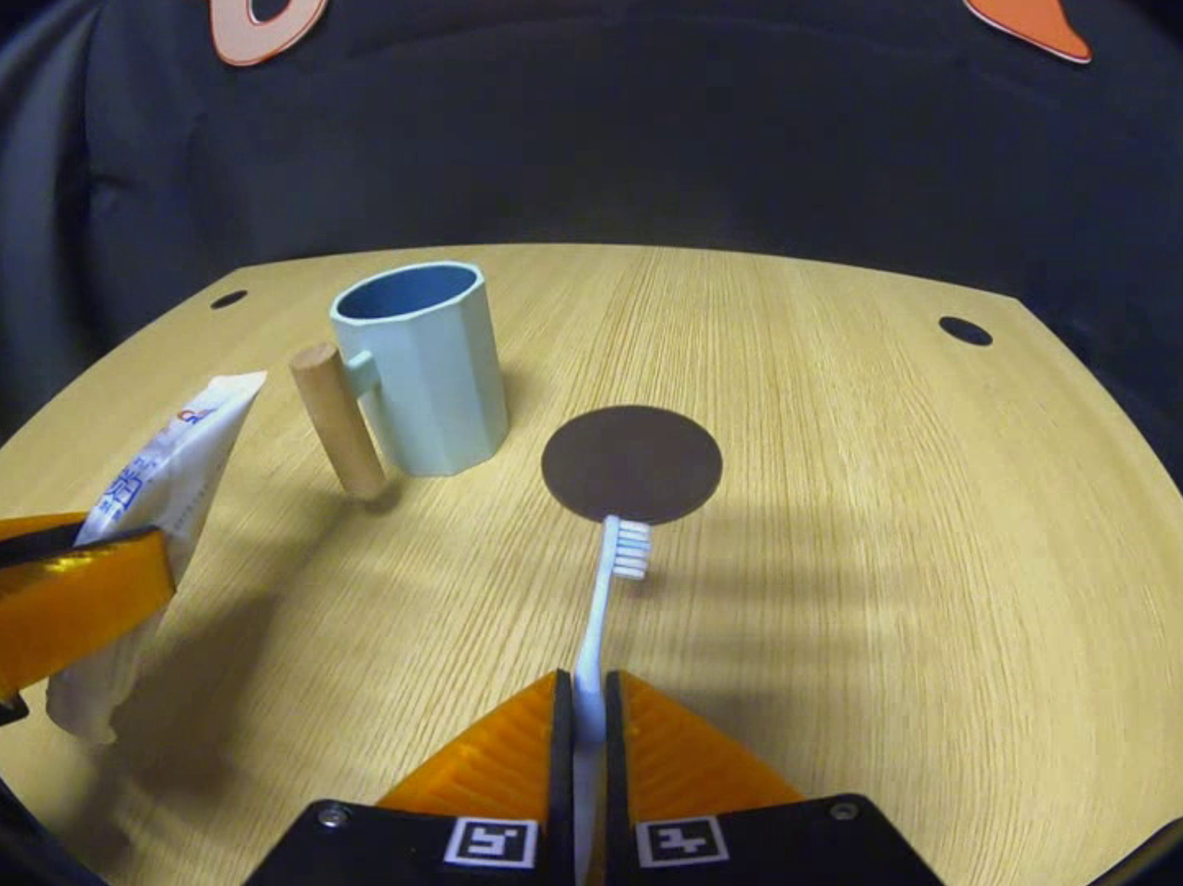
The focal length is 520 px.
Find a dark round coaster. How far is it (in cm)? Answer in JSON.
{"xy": [630, 462], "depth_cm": 26.7}
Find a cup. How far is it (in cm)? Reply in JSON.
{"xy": [412, 364], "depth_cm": 22.3}
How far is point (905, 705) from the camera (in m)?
0.150
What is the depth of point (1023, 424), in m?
0.265
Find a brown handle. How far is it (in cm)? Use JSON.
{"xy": [317, 364], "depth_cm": 18.4}
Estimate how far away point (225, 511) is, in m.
0.254
